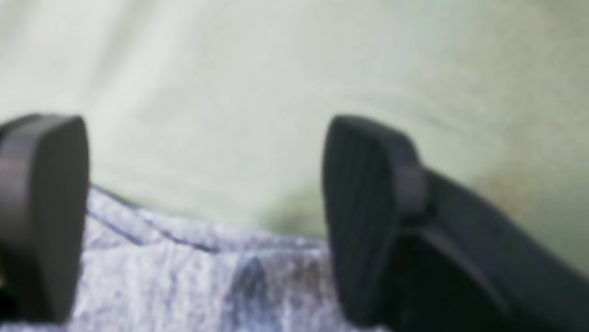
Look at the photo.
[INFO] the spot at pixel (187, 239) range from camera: 18.2cm
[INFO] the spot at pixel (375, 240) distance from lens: 8.8cm
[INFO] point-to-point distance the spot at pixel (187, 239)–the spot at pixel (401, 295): 11.2cm
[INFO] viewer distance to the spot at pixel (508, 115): 19.4cm
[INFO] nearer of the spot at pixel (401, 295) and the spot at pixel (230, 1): the spot at pixel (401, 295)
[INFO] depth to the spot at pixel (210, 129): 20.3cm
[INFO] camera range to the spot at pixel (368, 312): 9.1cm
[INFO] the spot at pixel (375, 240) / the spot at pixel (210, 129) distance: 12.7cm
